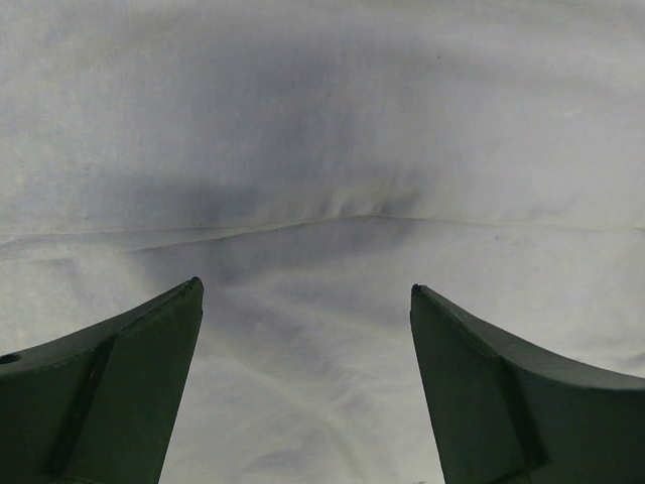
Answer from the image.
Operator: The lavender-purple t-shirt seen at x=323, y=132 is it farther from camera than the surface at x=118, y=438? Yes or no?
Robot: Yes.
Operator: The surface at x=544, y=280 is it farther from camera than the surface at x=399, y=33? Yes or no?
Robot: Yes.
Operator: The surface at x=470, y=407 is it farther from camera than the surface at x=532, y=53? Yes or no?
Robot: No.
